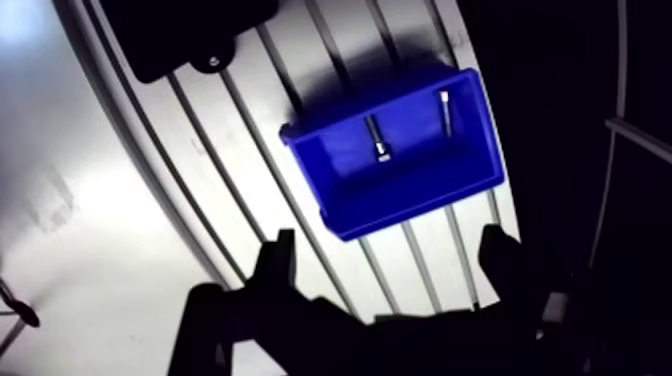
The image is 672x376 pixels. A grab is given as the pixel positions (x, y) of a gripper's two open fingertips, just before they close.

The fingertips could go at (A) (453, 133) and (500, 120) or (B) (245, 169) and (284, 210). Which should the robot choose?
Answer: A

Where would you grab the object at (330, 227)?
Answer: [[392, 67], [407, 109]]

